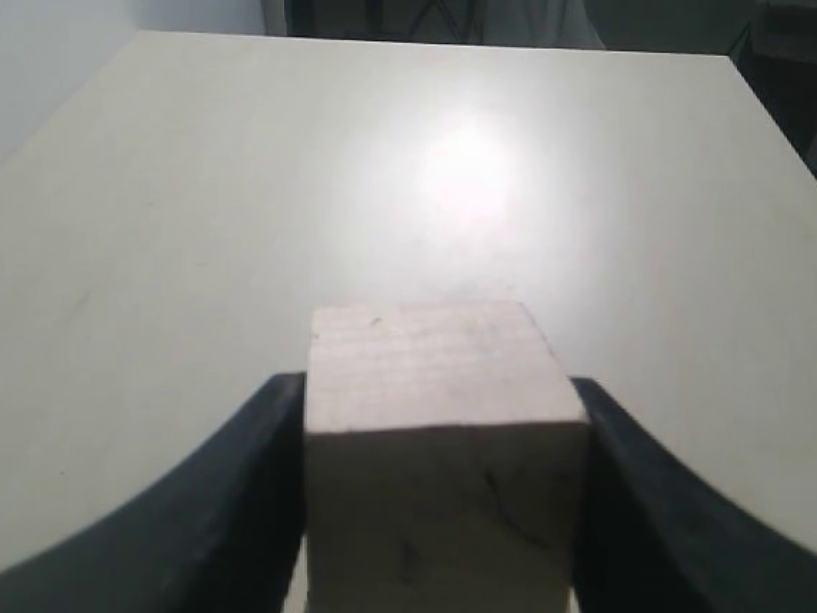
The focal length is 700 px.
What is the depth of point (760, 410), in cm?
40.8
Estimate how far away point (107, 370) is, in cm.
41.6
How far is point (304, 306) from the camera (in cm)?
46.4
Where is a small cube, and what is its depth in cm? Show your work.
Pixel: (444, 429)
Endpoints: (304, 457), (584, 457)
Span in the image = 584 - 304 = 280 px
True span ≈ 3.9 cm
Depth = focal length * true span / span in the image = 700 * 3.9 / 280 = 9.8 cm
